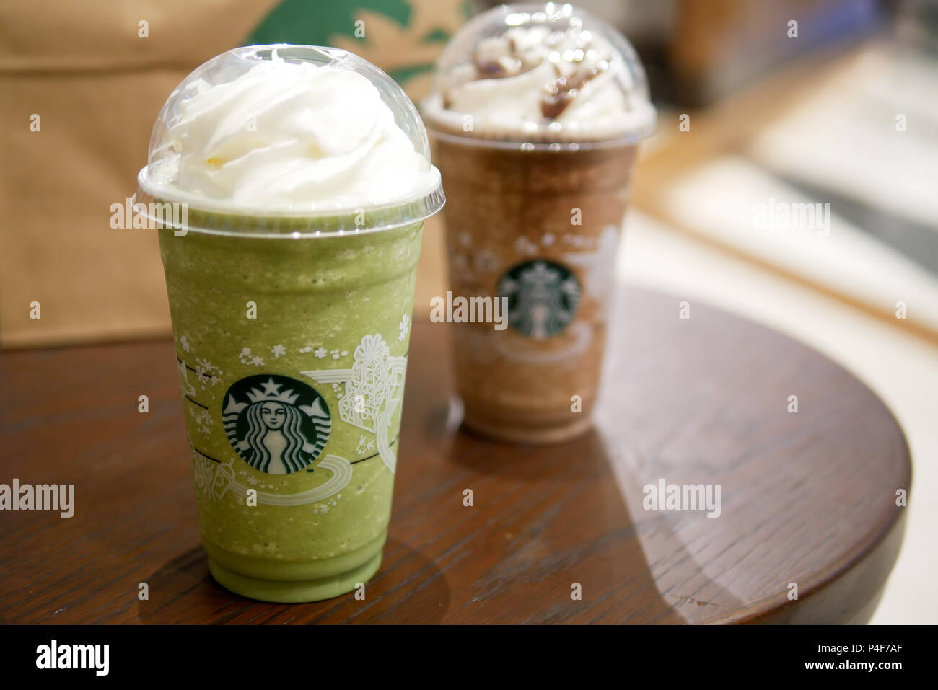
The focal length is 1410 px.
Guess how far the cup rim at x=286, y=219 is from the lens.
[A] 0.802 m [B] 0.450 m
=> B
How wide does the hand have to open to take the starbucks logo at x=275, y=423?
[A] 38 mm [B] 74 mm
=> A
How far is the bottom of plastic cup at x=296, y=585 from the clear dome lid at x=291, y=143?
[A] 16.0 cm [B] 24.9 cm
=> A
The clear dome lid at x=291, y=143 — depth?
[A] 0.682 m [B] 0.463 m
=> B
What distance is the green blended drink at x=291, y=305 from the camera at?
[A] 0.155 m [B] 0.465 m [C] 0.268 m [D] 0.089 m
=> B
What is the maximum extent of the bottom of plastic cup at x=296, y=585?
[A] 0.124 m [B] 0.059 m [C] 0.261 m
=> B
